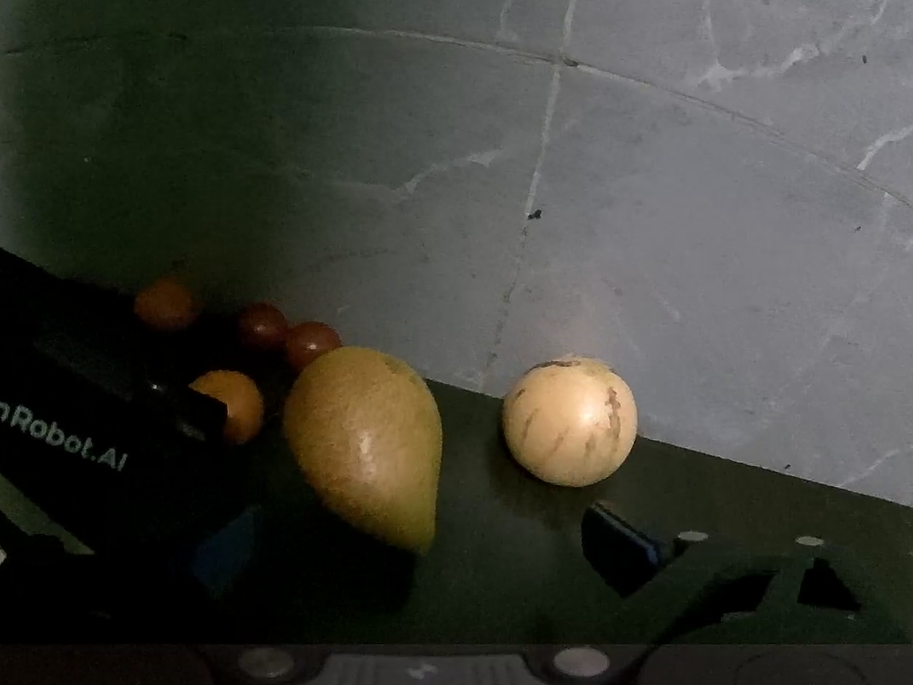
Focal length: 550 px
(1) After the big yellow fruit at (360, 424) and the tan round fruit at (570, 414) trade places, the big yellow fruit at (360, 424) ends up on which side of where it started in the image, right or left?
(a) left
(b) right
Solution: b
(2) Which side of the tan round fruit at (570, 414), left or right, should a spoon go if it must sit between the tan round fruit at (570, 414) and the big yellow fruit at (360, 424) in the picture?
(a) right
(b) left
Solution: b
